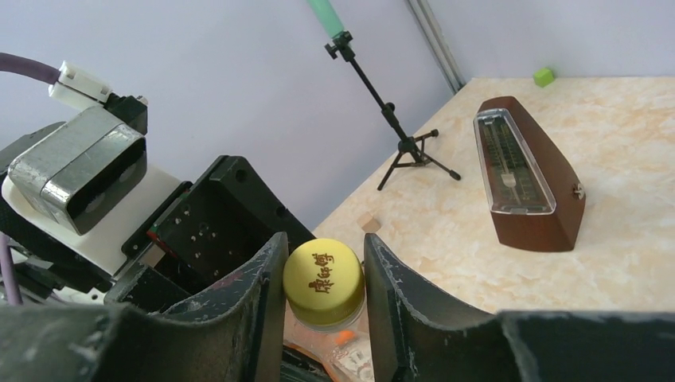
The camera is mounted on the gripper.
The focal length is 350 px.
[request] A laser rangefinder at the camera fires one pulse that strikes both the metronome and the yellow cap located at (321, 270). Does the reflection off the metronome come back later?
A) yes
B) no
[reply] A)
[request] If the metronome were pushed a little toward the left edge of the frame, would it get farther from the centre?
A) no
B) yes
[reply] A)
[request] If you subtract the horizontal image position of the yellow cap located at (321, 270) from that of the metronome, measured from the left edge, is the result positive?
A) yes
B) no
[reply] A)
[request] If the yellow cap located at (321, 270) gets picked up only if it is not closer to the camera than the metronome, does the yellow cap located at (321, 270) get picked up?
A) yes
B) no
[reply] B)
